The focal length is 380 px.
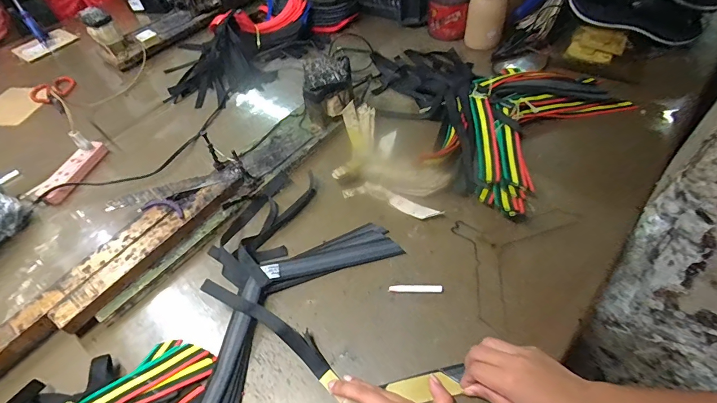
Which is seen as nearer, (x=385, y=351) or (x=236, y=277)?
(x=385, y=351)

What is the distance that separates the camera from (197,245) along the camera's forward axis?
1.865ft

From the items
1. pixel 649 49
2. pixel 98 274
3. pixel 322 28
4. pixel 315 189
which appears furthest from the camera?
pixel 322 28

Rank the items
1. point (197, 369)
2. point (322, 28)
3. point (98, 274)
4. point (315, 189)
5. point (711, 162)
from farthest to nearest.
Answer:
point (322, 28) > point (315, 189) > point (98, 274) > point (197, 369) > point (711, 162)

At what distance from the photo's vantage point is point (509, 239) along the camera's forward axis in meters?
0.534

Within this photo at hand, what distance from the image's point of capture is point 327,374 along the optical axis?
1.435 ft

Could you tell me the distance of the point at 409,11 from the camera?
3.088 feet

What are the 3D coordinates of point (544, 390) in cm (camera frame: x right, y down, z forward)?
(17.1, 17.5, 34.9)

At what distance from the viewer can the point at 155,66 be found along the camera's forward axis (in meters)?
1.034

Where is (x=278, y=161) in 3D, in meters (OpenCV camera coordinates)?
(-0.141, -0.069, 0.654)

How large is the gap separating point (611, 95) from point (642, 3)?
0.664 ft

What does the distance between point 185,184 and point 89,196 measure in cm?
23.6

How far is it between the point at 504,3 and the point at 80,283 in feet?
2.958

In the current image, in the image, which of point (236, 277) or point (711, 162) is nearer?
point (711, 162)

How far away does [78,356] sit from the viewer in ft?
1.577

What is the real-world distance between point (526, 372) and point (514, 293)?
13.8cm

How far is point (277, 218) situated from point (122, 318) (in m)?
0.256

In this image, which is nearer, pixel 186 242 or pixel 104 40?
pixel 186 242

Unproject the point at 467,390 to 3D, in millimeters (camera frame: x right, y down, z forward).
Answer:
(118, 205, 406)

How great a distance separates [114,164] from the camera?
74.8cm

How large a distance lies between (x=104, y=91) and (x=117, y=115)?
213mm

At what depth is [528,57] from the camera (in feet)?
2.754

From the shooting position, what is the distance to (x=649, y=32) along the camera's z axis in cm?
76.2
